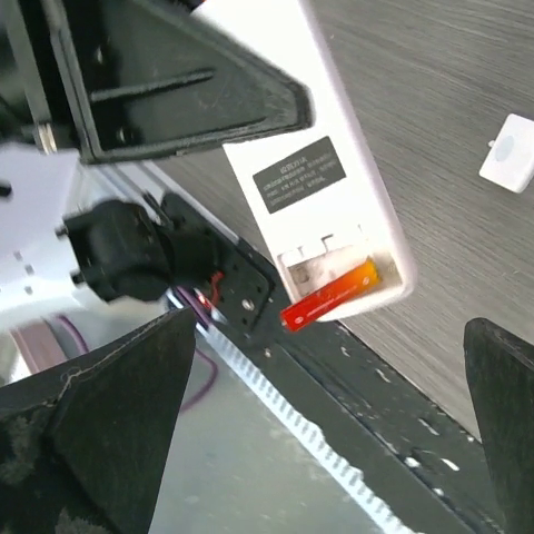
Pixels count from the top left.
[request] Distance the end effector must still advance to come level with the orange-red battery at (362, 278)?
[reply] Around 1.3 in forward.
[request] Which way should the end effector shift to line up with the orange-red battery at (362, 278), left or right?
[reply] Pretty sure it's right.
